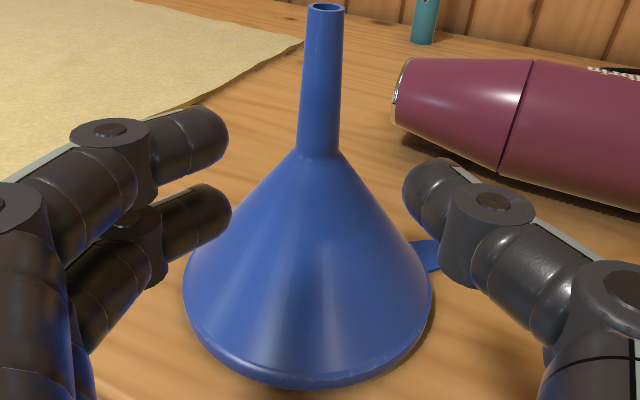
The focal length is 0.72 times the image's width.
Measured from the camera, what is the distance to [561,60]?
21.06 inches

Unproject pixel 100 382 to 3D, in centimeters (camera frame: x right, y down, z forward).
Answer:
(-8.2, 6.8, 17.5)

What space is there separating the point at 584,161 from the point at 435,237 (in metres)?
0.19

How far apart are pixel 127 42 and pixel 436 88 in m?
0.34

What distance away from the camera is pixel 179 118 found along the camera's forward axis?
0.11 m

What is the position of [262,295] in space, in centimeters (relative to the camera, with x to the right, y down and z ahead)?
(-2.2, 3.6, 17.6)

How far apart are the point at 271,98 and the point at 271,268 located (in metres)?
0.25

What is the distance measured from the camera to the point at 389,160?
1.060ft

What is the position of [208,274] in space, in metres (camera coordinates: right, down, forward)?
(-0.046, 0.031, 0.194)

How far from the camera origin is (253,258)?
0.590ft

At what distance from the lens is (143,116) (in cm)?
34.2

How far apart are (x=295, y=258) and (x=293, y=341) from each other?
0.03m

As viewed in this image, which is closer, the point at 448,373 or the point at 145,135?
the point at 145,135

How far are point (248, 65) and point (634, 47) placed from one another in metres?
0.44

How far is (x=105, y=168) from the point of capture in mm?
90

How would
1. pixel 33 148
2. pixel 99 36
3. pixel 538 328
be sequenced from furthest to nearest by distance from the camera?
pixel 99 36 > pixel 33 148 > pixel 538 328

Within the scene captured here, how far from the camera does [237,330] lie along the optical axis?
0.18 m

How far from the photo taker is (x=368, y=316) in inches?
7.07

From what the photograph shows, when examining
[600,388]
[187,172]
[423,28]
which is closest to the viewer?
[600,388]

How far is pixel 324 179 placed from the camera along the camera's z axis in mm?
175

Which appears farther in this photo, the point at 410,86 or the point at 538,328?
the point at 410,86

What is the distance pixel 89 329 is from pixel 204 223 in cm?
4.0

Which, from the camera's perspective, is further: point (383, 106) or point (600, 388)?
point (383, 106)
